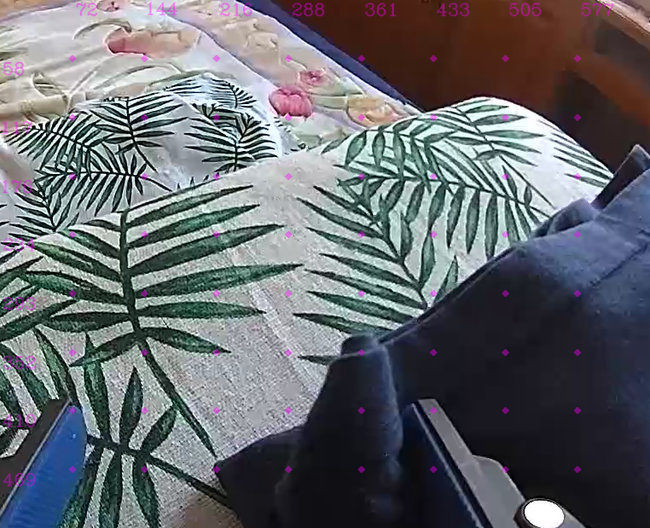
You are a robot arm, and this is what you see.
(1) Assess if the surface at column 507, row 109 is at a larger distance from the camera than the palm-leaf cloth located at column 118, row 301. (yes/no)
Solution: yes
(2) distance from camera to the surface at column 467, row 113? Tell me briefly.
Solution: Approximately 0.272m.
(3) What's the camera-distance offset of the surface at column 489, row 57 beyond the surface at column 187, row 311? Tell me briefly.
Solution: About 0.994m.
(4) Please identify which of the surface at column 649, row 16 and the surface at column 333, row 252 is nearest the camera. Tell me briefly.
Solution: The surface at column 333, row 252 is closest.
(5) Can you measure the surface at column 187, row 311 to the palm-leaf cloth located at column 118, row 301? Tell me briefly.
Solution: 0.021m or so.
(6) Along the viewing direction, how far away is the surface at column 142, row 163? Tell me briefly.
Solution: I'd estimate 0.439m.
